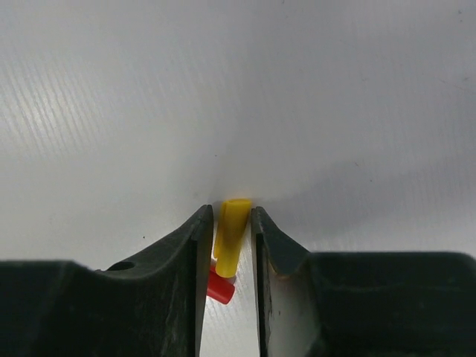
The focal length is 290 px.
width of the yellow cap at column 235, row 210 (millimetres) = 14
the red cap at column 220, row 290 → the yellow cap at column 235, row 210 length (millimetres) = 44
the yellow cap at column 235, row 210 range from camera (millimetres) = 143
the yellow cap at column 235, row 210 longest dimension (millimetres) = 41
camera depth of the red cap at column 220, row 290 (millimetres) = 151
